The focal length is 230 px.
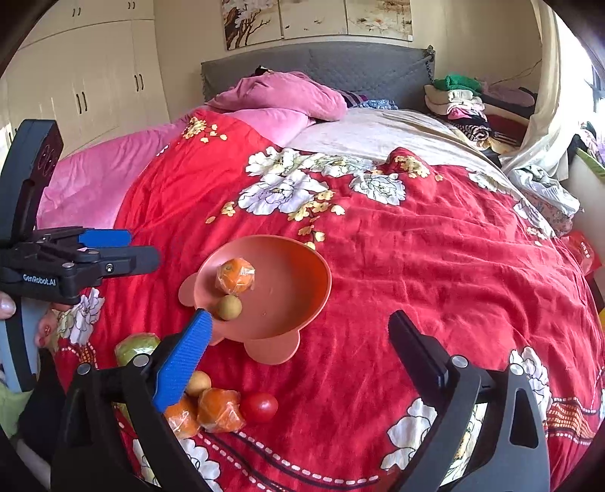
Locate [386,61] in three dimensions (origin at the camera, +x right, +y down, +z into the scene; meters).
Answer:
(0.708, -1.538, 1.326)

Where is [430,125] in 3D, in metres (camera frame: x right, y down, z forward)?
(0.695, -0.660, 0.962)

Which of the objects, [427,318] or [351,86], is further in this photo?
[351,86]

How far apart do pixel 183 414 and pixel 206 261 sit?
179 mm

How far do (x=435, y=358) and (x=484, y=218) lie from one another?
378mm

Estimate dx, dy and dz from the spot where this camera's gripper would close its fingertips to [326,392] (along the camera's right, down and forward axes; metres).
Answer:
(0.020, 0.076, 0.028)

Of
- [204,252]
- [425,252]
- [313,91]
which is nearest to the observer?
[425,252]

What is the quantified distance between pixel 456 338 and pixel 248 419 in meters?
0.194

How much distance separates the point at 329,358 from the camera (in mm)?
177

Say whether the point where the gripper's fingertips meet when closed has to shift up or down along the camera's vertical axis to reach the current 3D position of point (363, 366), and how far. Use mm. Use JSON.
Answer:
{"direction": "down", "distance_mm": 59}

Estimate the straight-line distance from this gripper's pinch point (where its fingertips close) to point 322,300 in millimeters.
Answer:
80

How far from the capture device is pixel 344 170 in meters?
0.480

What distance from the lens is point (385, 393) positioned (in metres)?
0.147

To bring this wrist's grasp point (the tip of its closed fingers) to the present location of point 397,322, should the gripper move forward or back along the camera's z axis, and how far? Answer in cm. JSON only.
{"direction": "back", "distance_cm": 2.9}

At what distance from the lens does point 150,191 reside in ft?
1.194

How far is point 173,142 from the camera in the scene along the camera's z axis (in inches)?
16.42

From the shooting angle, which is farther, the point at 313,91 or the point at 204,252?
the point at 313,91

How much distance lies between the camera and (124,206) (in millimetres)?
341

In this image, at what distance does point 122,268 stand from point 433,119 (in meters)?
1.655

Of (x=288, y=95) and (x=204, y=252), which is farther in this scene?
(x=288, y=95)

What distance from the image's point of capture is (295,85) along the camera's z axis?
0.793 metres

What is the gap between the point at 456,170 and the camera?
0.449 metres

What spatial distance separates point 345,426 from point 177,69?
3.041 m

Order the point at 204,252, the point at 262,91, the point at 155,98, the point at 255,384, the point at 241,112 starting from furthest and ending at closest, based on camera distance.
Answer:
1. the point at 155,98
2. the point at 262,91
3. the point at 241,112
4. the point at 204,252
5. the point at 255,384

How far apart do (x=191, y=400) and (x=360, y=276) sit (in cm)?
21.4

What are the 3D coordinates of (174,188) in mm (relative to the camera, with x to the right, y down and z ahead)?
(-244, -120, 395)

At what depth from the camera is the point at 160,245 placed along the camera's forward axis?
326 millimetres
